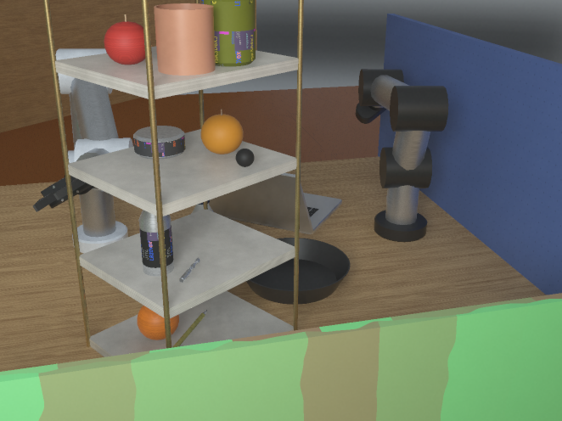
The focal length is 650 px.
1. Checking: how far is the point at column 335, row 213 from my camera right now? Report lengths in centimeters. Just the number.
174.3
2. Checking: how far is the jar at column 233, row 22 from my camera right now? Report lengths in centimeters. Just the number.
92.5
3. Checking: how far is the can at column 166, row 142 from my camera right now? Report lengths in centimeters. Just the number.
106.6
4. Checking: how far is the pen at column 189, row 329 from my camera right now? Report lengths in centimeters. Just the number.
119.5
